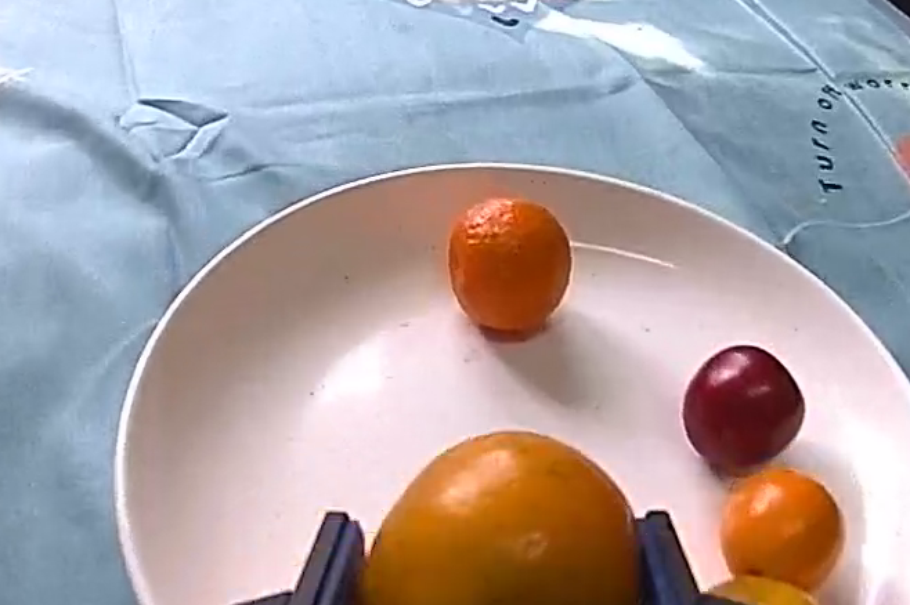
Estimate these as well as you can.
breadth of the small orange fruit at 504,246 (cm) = 4
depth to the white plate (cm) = 28
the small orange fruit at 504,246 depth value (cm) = 29
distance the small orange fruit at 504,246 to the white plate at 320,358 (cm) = 7
